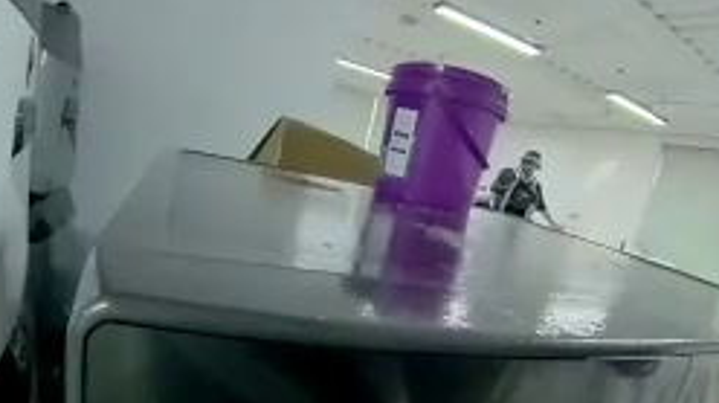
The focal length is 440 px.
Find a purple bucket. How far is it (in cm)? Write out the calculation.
Position in the image: (442, 140)
Edge pixels: (384, 132), (489, 153)
Span in the image = √((489 - 384)² + (153 - 132)²) = 107 px
Real span ≈ 13.8 cm
Distance = focal length · real span / span in the image = 440 · 13.8 / 107 = 56.7 cm
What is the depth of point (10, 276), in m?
0.35
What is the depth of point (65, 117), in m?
0.90
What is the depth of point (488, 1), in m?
3.76
